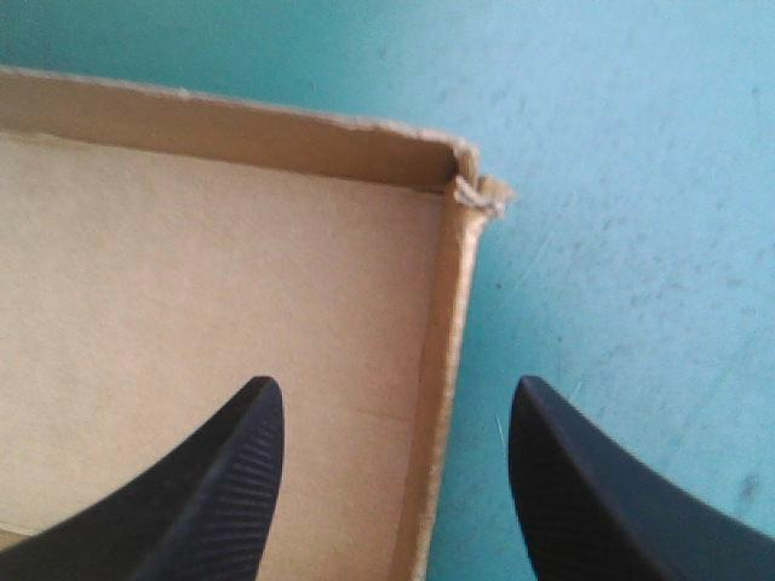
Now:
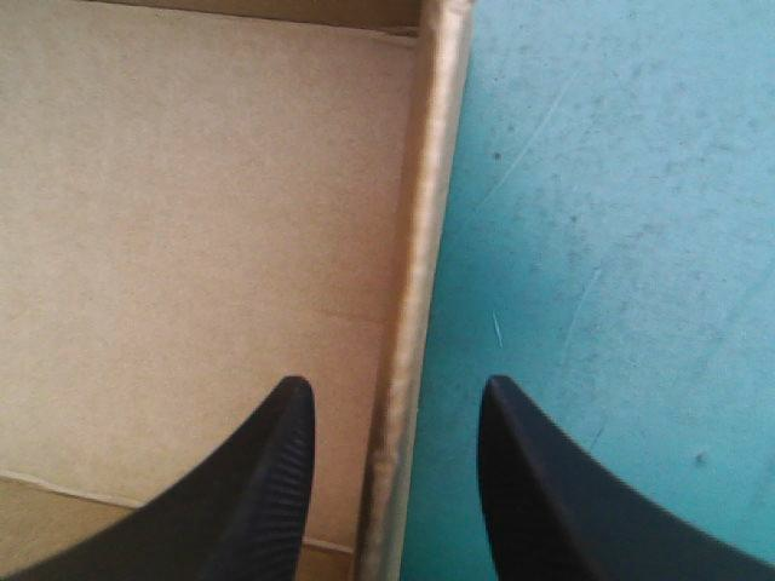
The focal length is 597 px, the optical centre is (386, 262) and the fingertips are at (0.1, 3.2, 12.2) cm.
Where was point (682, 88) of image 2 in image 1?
[642, 238]
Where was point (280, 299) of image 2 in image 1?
[322, 398]
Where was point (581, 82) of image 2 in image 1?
[564, 231]
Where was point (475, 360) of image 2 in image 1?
[481, 454]
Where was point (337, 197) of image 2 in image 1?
[371, 315]
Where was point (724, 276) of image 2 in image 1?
[680, 390]
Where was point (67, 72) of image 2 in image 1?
[159, 208]
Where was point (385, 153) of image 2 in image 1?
[412, 280]
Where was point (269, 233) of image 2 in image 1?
[315, 342]
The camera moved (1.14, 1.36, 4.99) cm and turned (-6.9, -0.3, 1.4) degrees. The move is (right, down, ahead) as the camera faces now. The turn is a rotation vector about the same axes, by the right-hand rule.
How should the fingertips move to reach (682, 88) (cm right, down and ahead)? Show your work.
Match in image 1: (642, 238)
Lens distortion: small
Corrected for the turn = (642, 238) rotated by (6.9, 0.3, -1.4) degrees = (647, 159)
Disparity in y = 159 − 88 = 71 px
Pixels from centre = 159 − 262 = -103 px
Depth = (focal length × move down − pixels from centre × move ahead) / disparity = (597 × 1.36 − (-103) × 4.99) / 71 = (811.92 − (-513.97)) / 71 = 1325.89 / 71 = 18.7 cm
Right of the camera = (x − centre x) × depth / focal length = (682 − 386) × 18.7 / 597 = 9.3 cm
Down from the camera = (y − centre y) × depth / focal length = (88 − 262) × 18.7 / 597 = -5.5 cm
From the fingertips = (right, down, depth) − fingertips = (9.3, -5.5, 18.7) − (0.1, 3.2, 12.2) = (9.2, -8.7, 6.5) cm
If I closed now, would that point be between the fingertips? no
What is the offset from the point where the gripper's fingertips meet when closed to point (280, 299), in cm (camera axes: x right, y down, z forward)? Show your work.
Match in image 1: (322, 398)
Lens distortion: small
Corrected for the turn = (322, 398) rotated by (6.9, 0.3, -1.4) degrees = (329, 325)
Disparity in x = 329 − 280 = 49 px
Pixels from centre = 329 − 386 = -57 px
Depth = (focal length × move right − pixels from centre × move ahead) / disparity = (597 × 1.14 − (-57) × 4.99) / 49 = (680.58 − (-284.43)) / 49 = 965.01 / 49 = 19.7 cm
Right of the camera = (x − centre x) × depth / focal length = (280 − 386) × 19.7 / 597 = -3.5 cm
Down from the camera = (y − centre y) × depth / focal length = (299 − 262) × 19.7 / 597 = 1.2 cm
From the fingertips = (right, down, depth) − fingertips = (-3.5, 1.2, 19.7) − (0.1, 3.2, 12.2) = (-3.6, -2.0, 7.5) cm
If I closed now, would that point be between the fingertips? no
